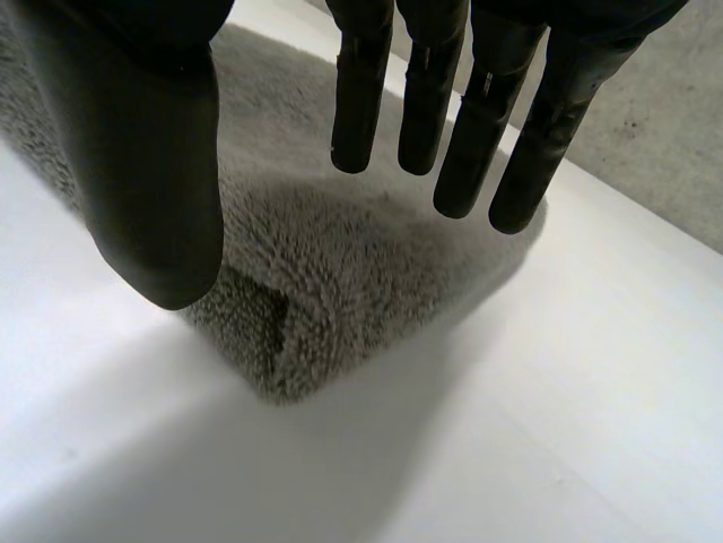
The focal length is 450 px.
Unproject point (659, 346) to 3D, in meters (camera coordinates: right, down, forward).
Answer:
(0.180, 0.047, 0.263)

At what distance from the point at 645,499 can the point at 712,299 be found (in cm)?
29.0

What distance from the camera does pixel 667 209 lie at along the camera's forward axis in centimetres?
57.8

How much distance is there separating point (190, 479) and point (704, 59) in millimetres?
673

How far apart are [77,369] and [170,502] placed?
0.047 m

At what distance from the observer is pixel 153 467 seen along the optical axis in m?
0.116

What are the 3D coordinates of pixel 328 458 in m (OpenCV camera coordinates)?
(-0.009, 0.057, 0.132)

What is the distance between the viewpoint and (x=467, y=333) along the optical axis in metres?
0.205

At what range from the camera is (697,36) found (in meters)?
0.515

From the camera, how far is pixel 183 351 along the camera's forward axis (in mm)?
142

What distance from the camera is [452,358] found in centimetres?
19.2

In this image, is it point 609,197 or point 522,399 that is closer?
point 522,399

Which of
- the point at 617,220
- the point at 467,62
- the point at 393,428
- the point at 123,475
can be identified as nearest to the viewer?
the point at 123,475

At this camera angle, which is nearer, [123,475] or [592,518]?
[123,475]

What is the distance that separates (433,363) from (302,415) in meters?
0.066

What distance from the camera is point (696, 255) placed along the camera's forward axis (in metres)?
0.489

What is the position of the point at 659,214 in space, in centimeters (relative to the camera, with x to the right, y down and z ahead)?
(40.0, -7.1, 58.5)

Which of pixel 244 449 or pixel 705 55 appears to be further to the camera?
pixel 705 55

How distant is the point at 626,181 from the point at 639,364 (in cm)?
44.7

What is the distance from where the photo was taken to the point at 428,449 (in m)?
0.150

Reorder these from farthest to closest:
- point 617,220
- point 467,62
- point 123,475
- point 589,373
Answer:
point 467,62, point 617,220, point 589,373, point 123,475

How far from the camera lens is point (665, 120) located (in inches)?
21.79

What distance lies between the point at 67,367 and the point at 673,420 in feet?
0.841
